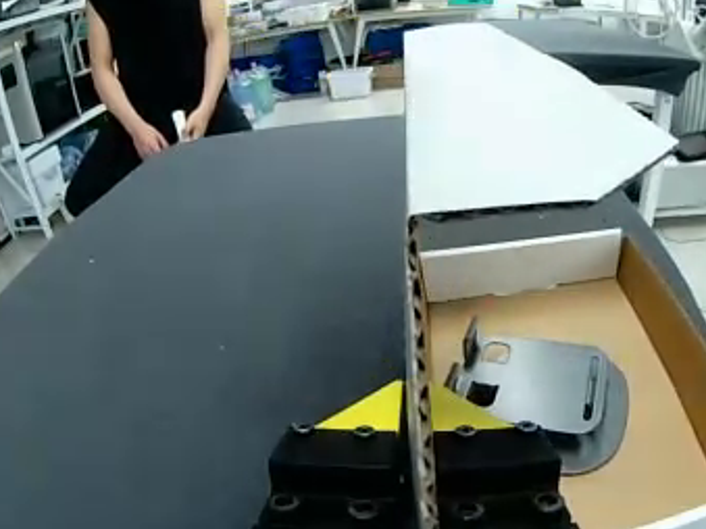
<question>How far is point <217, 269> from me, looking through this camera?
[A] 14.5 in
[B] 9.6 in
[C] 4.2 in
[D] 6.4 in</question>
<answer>[A]</answer>
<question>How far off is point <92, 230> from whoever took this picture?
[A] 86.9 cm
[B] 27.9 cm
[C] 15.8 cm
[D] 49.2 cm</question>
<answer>[D]</answer>
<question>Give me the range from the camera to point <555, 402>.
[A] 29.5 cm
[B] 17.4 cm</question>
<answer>[B]</answer>
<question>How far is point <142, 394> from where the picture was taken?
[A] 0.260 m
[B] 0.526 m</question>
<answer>[A]</answer>
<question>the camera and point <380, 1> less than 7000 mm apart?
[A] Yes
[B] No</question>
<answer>[A]</answer>
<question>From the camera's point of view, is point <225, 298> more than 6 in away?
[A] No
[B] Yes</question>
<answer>[B]</answer>
